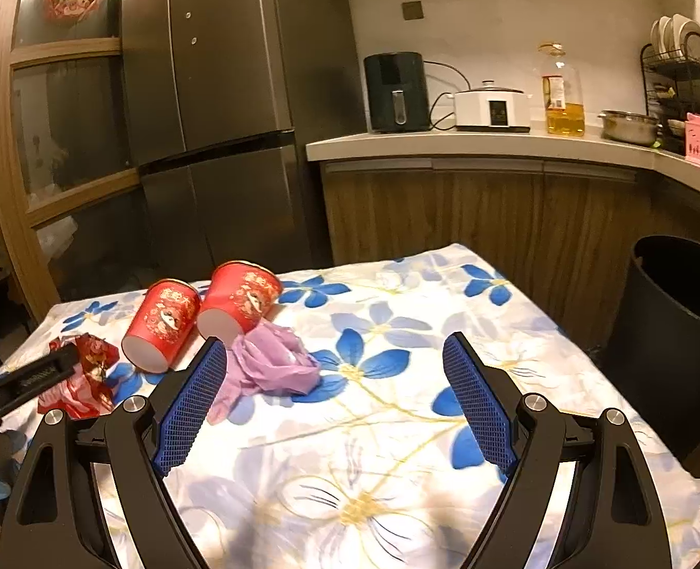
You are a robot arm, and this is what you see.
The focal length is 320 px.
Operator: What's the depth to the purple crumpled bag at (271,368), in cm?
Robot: Roughly 22.4 cm from the viewpoint.
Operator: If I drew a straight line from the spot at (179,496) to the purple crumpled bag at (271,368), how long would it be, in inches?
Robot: It's about 4.7 in.
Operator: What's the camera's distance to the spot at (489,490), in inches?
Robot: Depth: 5.7 in.
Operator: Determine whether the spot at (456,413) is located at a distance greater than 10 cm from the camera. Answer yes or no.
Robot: Yes
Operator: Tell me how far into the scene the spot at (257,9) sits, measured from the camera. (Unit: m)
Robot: I'd estimate 0.532 m.
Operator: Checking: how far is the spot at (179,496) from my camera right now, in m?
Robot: 0.148 m from the camera.
